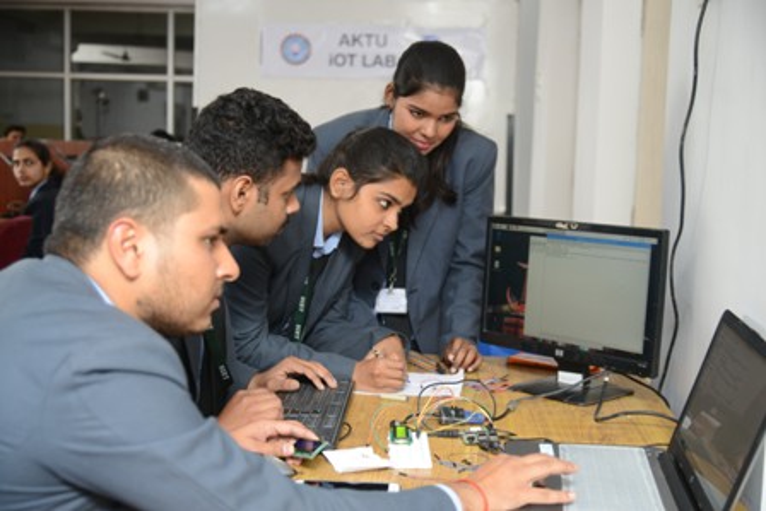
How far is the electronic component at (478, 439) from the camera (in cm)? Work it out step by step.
Endpoints: (461, 434), (502, 443)
True size ≈ 6.8 cm
Size in pixels = √((502 − 461)² + (443 − 434)²) = 42 px
Focal length ≈ 1020 px
Distance = focal length × true size ÷ size in pixels = 1020 × 6.8 ÷ 42 = 165.1 cm
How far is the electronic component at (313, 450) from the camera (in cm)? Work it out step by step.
Endpoints: (294, 443), (329, 446)
True size ≈ 5.2 cm
Size in pixels = √((329 − 294)² + (446 − 443)²) = 35 px
Distance = focal length × true size ÷ size in pixels = 1020 × 5.2 ÷ 35 = 151.5 cm
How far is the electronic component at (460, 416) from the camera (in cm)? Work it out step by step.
Endpoints: (434, 416), (484, 415)
True size ≈ 8.8 cm
Size in pixels = √((484 − 434)² + (416 − 415)²) = 50 px
Distance = focal length × true size ÷ size in pixels = 1020 × 8.8 ÷ 50 = 179.5 cm
